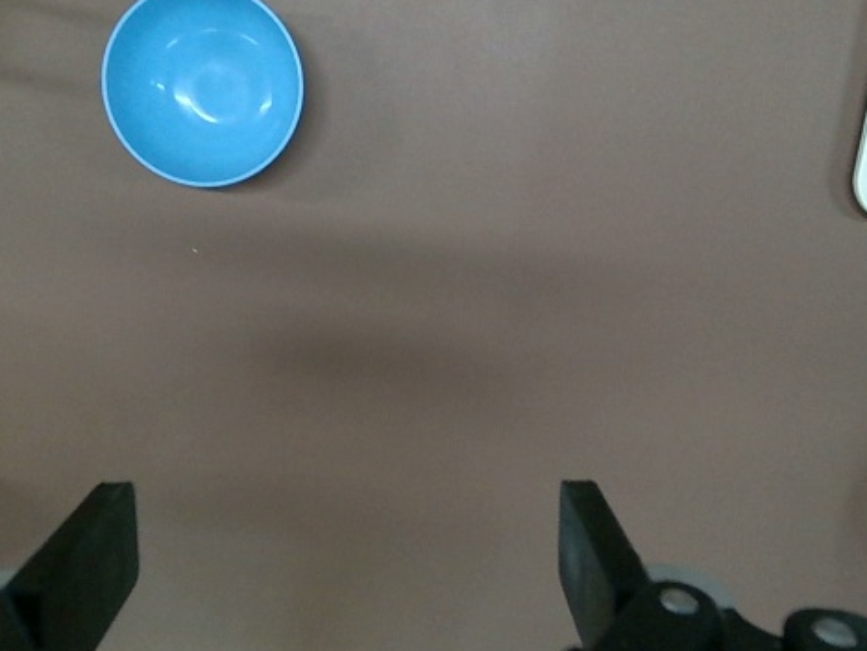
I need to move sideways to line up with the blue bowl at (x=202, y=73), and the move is 5 inches left.
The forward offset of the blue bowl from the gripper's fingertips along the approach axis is 14 inches.
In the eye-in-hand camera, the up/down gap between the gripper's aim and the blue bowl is 5 inches up.
